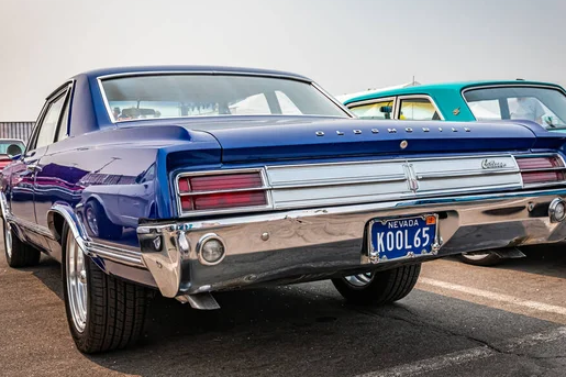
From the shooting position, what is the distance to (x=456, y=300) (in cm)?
462

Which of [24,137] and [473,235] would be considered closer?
[473,235]

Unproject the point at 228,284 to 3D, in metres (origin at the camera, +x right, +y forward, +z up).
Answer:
(-0.21, 2.69, -0.37)

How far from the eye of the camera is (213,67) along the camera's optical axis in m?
4.32

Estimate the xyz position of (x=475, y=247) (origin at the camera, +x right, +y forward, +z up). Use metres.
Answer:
(0.90, 3.22, -0.28)

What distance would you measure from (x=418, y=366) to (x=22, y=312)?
2.68 meters

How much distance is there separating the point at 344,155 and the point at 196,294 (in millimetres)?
858

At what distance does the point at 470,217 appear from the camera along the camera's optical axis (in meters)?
3.14

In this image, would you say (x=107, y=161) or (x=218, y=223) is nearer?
(x=218, y=223)

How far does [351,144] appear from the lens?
2969 mm

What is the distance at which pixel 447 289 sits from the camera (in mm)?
5003

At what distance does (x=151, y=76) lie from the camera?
160 inches

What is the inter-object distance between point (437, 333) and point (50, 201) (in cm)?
230

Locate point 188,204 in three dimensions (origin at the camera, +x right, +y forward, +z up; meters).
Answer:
(-0.36, 2.63, -0.06)

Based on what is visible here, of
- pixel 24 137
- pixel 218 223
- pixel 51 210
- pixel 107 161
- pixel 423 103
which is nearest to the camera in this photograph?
pixel 218 223

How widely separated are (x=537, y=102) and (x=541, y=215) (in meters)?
3.66

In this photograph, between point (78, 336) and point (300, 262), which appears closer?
point (300, 262)

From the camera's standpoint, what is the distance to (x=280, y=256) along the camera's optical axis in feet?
8.99

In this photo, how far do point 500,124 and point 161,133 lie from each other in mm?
1714

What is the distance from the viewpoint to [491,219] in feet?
10.5

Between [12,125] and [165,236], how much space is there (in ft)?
131

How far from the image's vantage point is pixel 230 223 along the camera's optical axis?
2.61 meters

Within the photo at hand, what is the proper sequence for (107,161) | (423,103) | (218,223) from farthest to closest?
(423,103) → (107,161) → (218,223)
